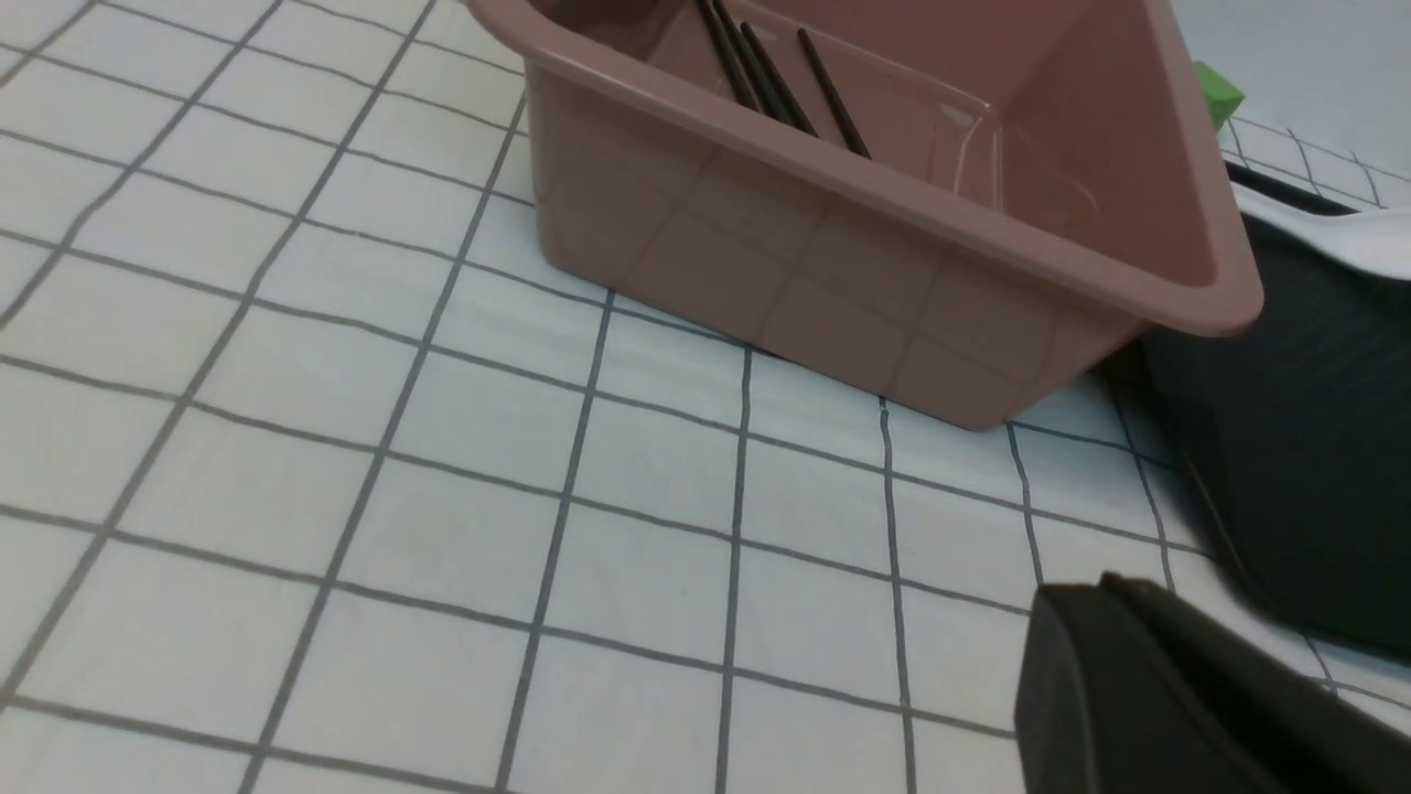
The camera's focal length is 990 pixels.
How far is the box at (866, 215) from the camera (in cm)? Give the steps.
Real span: about 20.9 cm
Edge pixels: (536, 215), (1239, 215)
Apparent span = 1239 - 536 = 703 px
Depth = focal length * real span / apparent span = 990 * 20.9 / 703 = 29.4 cm
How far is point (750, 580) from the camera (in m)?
0.260
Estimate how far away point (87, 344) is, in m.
0.246
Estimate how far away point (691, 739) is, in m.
0.226
